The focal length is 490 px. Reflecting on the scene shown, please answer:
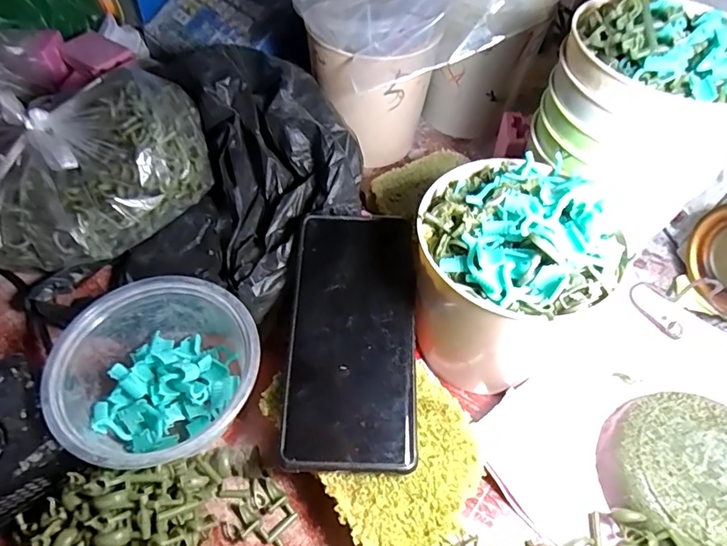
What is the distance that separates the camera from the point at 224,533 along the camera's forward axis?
0.285 m

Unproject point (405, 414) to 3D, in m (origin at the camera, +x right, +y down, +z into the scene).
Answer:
(0.023, 0.079, 0.275)

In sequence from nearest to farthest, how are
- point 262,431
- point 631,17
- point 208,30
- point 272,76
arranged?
point 631,17 < point 262,431 < point 272,76 < point 208,30

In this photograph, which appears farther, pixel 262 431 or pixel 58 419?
pixel 262 431

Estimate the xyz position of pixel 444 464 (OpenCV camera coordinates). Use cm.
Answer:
(4.6, 10.9, 28.0)

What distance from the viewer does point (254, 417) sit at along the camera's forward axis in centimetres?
32.5

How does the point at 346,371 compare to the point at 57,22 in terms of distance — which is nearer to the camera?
the point at 346,371

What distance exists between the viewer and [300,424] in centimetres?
27.0

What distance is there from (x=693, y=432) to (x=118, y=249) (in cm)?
40.1

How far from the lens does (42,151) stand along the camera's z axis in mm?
334

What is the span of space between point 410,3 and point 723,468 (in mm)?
351

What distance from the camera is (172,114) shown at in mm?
361

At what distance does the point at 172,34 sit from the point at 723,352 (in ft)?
1.990

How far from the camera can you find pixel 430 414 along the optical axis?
293 millimetres

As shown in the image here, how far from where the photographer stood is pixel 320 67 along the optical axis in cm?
40.4

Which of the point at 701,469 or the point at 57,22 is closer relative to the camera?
the point at 701,469

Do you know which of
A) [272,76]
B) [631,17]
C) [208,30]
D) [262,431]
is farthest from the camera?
[208,30]

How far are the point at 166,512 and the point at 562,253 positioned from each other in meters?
0.237

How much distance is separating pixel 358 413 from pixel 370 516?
5.3 centimetres

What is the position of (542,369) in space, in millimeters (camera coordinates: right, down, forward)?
(123, 66, 337)

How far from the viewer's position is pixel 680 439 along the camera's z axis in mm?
294

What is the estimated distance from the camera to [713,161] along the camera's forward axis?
28.7 centimetres

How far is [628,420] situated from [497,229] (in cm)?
15.8
